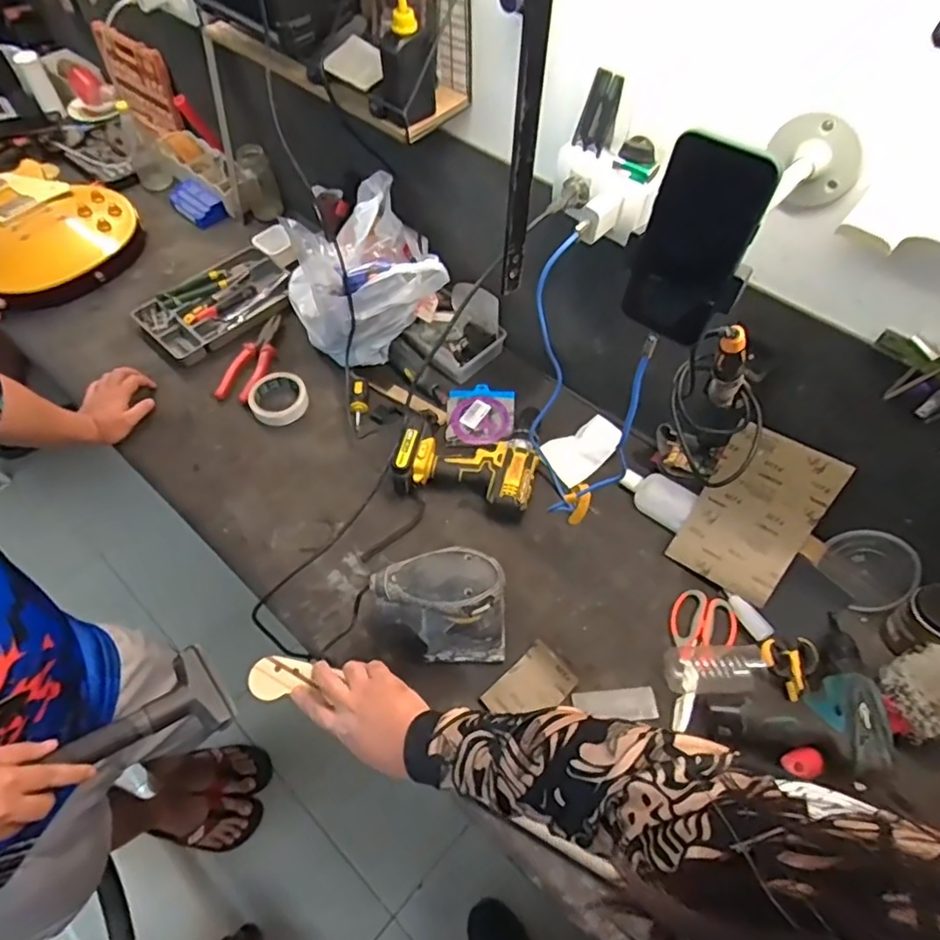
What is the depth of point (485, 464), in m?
0.86
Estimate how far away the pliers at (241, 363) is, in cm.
105.7
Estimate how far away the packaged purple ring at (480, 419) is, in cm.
98.4
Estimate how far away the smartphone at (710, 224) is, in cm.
44.2
